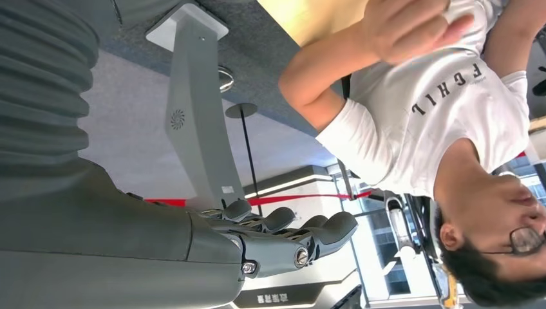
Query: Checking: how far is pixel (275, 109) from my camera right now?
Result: 260.1 centimeters.
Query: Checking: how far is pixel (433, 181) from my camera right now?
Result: 62.8 centimeters.
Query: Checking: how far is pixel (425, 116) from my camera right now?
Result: 64.6 centimeters.
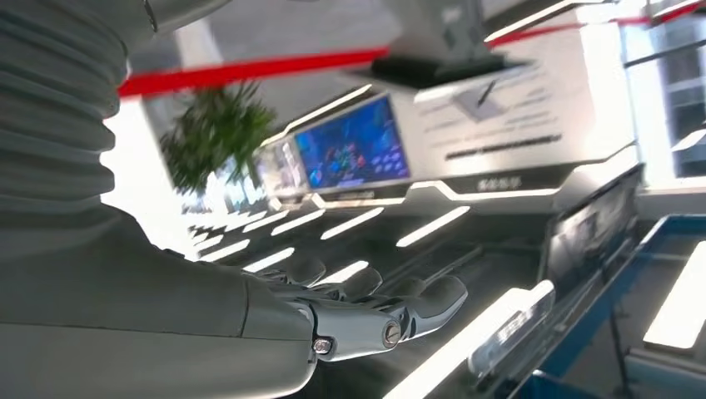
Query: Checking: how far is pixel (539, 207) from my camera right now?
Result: 514.3 centimeters.
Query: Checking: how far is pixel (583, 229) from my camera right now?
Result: 239.8 centimeters.
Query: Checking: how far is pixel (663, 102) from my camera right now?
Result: 466.8 centimeters.
